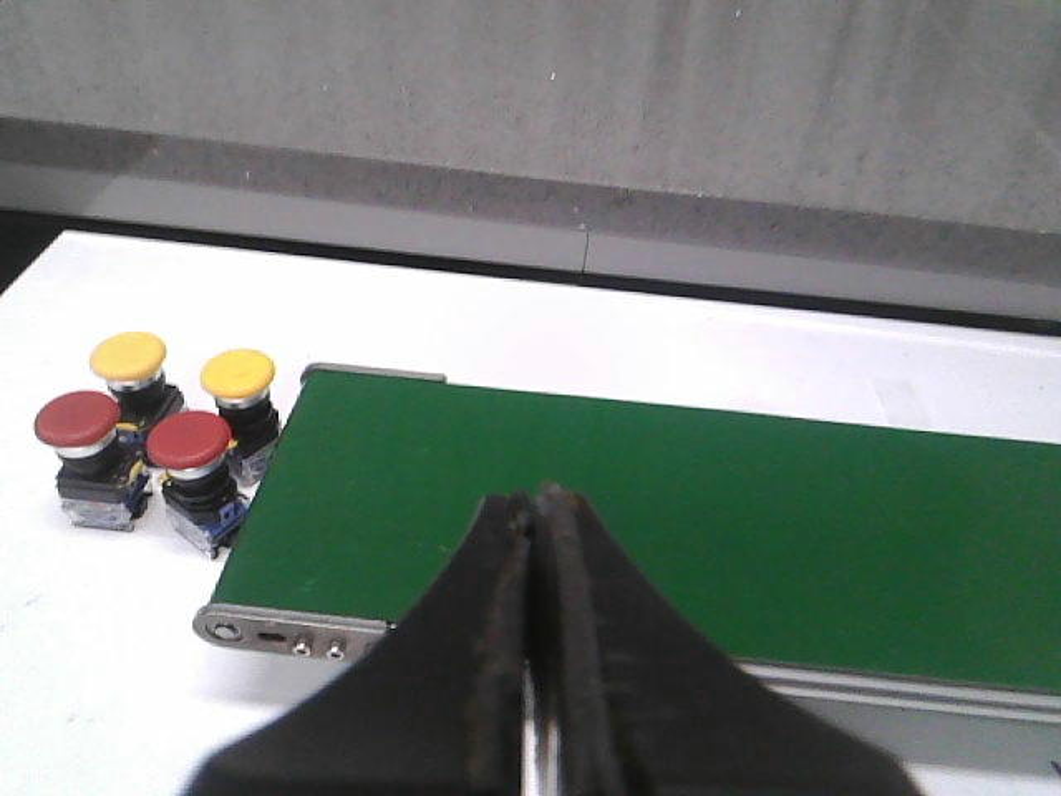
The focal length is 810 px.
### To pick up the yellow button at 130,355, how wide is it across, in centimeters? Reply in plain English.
Best guess: 3.7 cm.

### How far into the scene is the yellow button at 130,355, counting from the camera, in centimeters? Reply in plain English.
Around 43.9 cm.

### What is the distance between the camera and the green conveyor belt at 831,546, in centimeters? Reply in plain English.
I'd estimate 38.3 cm.

